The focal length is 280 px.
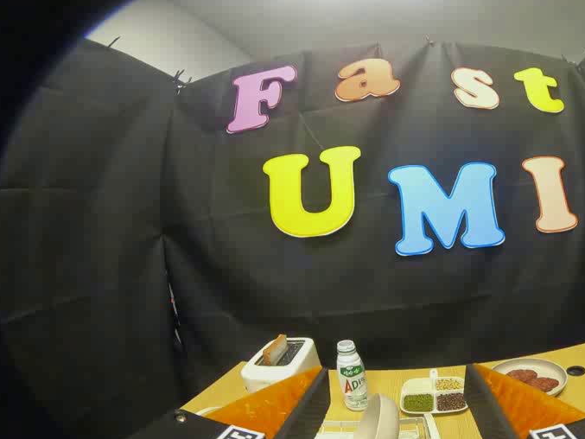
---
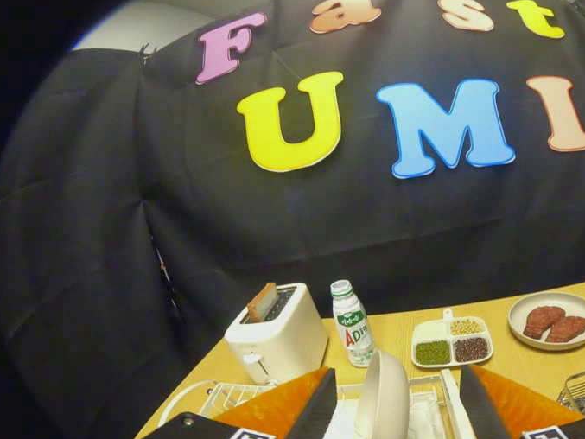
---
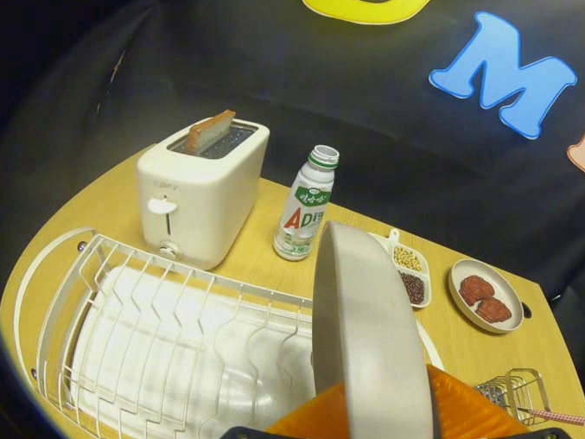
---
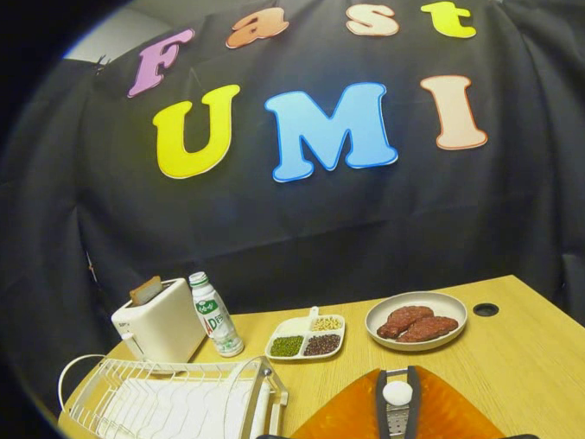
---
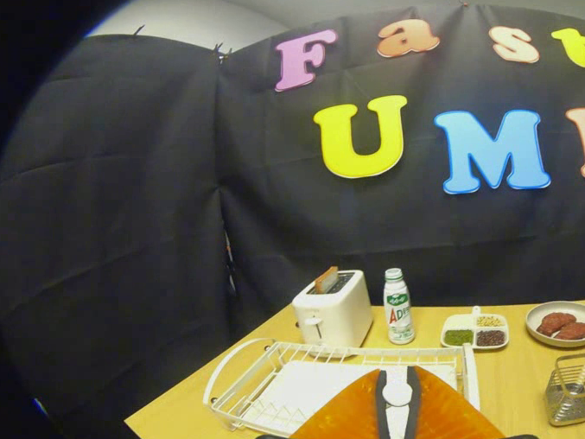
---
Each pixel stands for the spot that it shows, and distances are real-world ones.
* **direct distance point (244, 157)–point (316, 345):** 32.0 inches
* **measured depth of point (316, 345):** 20.5 inches
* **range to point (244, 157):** 41.9 inches
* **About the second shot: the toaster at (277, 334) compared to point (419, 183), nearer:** The toaster at (277, 334)
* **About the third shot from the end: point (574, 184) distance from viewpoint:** 21.1 inches
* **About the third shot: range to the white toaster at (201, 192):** 12.0 inches
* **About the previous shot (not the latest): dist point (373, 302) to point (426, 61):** 35.5 inches
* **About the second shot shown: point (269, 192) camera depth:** 31.9 inches
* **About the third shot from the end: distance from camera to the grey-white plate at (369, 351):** 2.9 inches
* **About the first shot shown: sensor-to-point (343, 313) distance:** 32.0 inches
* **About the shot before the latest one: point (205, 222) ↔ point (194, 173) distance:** 7.0 inches
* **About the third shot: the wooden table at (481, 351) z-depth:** 13.0 inches
